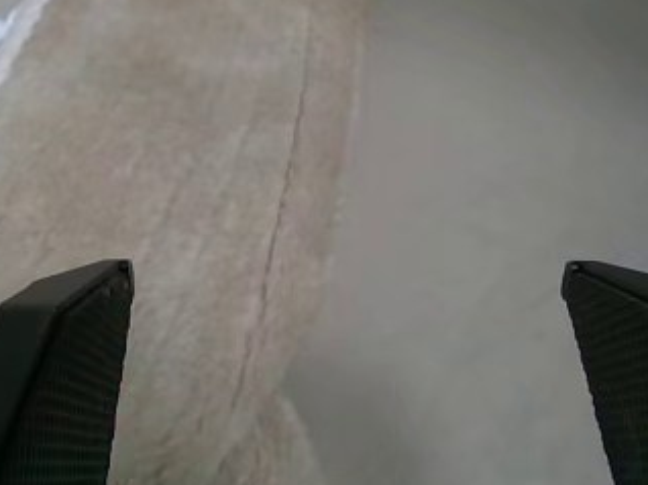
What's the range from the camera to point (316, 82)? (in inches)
8.9 in
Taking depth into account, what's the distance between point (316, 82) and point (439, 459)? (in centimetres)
11.3 cm
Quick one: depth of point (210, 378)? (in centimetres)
15.5 cm
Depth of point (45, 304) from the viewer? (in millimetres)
79 mm
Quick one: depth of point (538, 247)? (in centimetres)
20.0 cm
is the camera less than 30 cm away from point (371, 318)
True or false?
true
